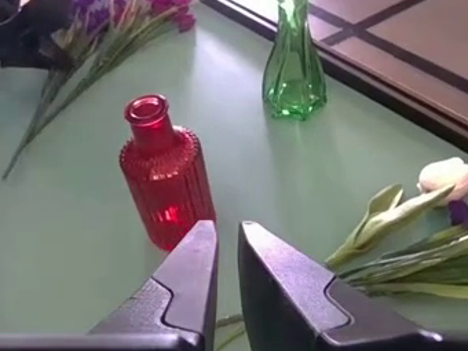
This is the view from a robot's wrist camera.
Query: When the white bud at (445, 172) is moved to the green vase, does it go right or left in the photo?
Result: left
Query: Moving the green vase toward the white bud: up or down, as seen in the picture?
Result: down
